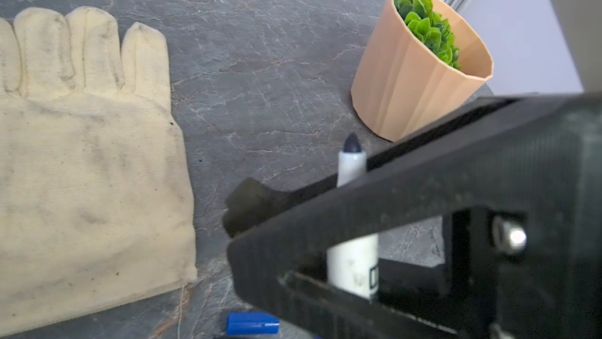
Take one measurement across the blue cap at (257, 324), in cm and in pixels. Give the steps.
Physical size ≈ 3.4 cm
Edge pixels: (227, 324), (279, 324)
Apparent size = 279 - 227 = 52 px
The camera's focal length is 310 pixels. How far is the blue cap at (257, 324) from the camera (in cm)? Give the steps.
Distance from the camera = focal length · physical size / apparent size = 310 · 3.4 / 52 = 20.3 cm
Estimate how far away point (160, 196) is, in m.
0.225
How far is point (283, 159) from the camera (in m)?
0.305
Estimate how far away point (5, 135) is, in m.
0.202
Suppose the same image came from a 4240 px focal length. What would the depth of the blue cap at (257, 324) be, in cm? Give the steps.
Distance from the camera = focal length · physical size / apparent size = 4240 · 3.4 / 52 = 277.2 cm
